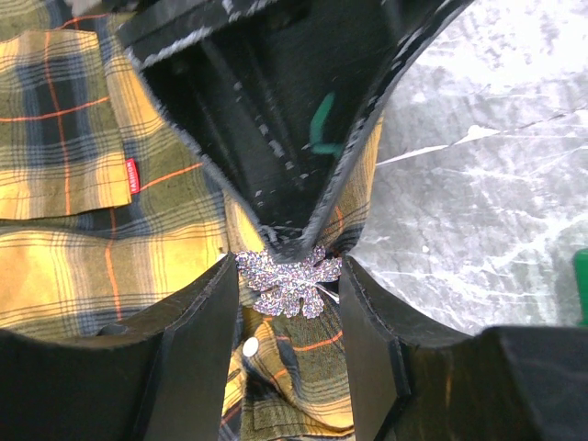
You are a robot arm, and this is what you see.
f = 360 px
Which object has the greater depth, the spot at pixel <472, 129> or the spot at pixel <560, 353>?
The spot at pixel <472, 129>
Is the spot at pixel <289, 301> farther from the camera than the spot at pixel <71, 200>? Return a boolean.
False
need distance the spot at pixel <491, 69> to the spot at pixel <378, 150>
3.8 in
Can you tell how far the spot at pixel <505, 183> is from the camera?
10.1 in
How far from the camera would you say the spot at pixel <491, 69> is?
10.0 in
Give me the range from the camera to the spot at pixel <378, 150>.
10.3 in
